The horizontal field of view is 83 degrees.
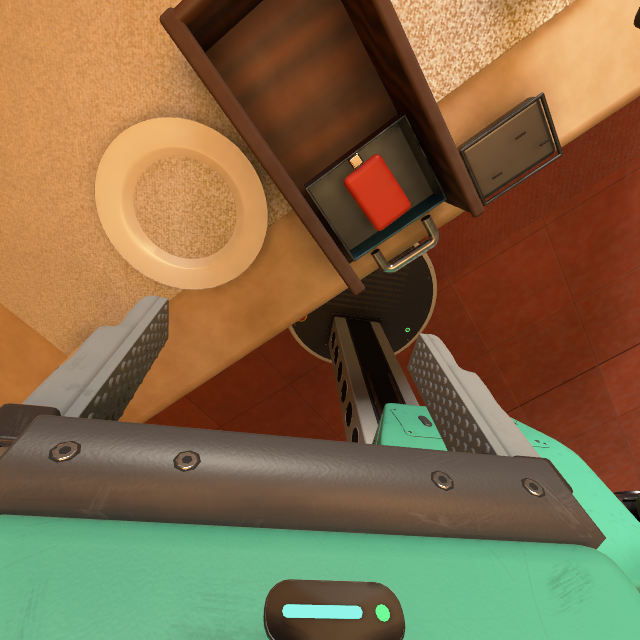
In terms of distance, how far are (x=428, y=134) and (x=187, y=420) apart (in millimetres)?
1793

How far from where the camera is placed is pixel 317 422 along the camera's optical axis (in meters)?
1.939

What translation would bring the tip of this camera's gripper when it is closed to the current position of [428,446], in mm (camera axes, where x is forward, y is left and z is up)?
(341, -162, -170)

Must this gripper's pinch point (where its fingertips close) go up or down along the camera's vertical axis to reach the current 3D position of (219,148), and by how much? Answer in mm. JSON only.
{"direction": "up", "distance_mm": 258}

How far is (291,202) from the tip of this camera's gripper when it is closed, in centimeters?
32.9

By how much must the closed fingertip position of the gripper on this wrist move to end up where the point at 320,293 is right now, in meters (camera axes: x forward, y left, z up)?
(0.501, -0.011, 0.056)

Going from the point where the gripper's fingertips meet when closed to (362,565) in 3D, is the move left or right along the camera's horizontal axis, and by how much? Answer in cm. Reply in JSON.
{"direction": "right", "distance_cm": 1.7}

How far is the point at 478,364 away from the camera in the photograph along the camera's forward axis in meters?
1.845

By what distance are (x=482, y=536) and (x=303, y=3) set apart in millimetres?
595

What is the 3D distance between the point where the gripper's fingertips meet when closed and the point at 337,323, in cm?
112.4

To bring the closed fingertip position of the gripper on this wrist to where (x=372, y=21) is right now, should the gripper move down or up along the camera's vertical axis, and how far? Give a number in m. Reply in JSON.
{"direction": "up", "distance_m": 0.345}

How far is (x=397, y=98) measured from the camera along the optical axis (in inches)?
19.21

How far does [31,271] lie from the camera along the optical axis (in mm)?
600

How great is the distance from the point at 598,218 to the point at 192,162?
1.710m

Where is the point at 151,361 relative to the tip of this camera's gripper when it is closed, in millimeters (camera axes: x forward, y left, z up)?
(-25, 54, -9)

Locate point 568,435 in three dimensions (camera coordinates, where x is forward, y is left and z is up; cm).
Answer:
(213.5, -146.5, -68.1)

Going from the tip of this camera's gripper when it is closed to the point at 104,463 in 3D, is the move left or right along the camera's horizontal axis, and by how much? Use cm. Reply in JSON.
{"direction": "left", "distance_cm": 2.7}

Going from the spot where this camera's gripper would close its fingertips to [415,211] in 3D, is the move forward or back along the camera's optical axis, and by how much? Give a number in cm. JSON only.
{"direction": "forward", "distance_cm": 38.5}

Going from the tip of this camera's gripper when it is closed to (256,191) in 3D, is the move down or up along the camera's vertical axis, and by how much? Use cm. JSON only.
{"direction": "up", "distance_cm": 20.6}

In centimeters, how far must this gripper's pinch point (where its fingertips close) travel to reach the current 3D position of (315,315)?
118.0
